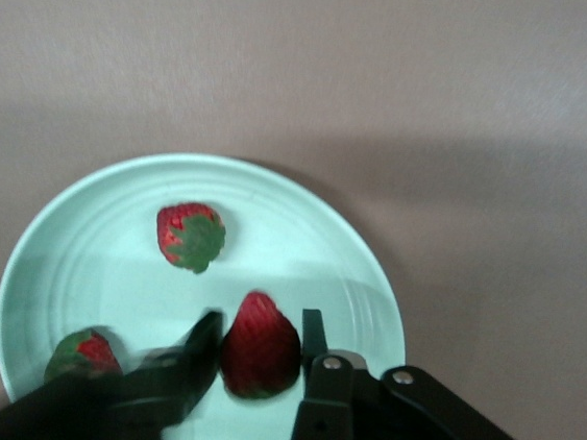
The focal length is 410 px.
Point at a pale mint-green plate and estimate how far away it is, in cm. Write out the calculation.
Position in the image: (87, 265)
Edges: (2, 282), (376, 258)
Size in pixels = sqrt((376 - 2)**2 + (282 - 258)**2) = 375 px
True size ~ 17.6 cm
Depth = focal length * true size / size in pixels = 410 * 17.6 / 375 = 19.2 cm
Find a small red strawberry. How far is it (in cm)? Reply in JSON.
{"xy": [84, 351], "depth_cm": 20.2}
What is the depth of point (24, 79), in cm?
19.9
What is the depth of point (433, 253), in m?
0.203
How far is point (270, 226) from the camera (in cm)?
20.1
